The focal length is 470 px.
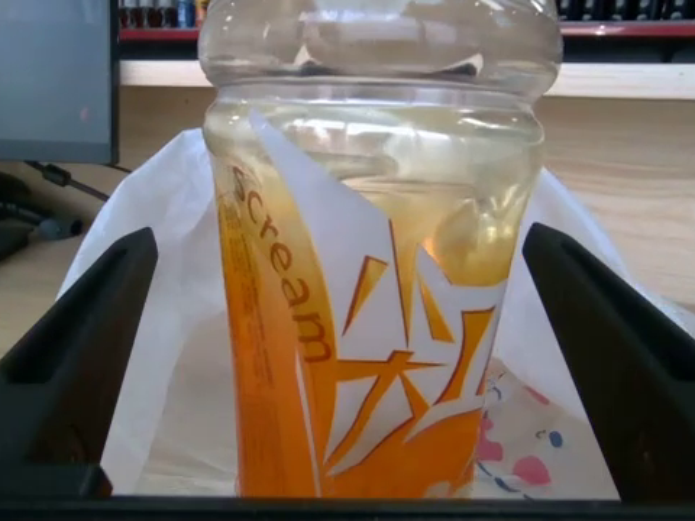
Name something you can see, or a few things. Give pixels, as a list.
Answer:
- bottle [377, 290]

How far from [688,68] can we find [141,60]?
371mm

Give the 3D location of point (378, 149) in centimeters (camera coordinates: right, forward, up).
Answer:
(0.5, 7.2, 1.7)

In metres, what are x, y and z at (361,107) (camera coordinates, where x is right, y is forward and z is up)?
(0.002, 0.073, 0.023)

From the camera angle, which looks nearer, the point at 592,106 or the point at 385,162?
the point at 385,162

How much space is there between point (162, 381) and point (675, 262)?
40.8 centimetres

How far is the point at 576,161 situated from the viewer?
39.9 cm

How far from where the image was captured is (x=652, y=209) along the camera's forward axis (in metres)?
0.400

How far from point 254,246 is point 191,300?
0.166m

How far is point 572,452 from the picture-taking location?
229mm

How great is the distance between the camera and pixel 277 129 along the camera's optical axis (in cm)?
7.3

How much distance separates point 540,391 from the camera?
239 millimetres

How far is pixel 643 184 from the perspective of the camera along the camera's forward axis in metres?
0.395

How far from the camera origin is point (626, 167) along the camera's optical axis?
1.290ft

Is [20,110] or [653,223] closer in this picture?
[20,110]

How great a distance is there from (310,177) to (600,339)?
0.210ft

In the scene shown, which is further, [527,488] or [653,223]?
[653,223]

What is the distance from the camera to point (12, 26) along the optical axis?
336 millimetres
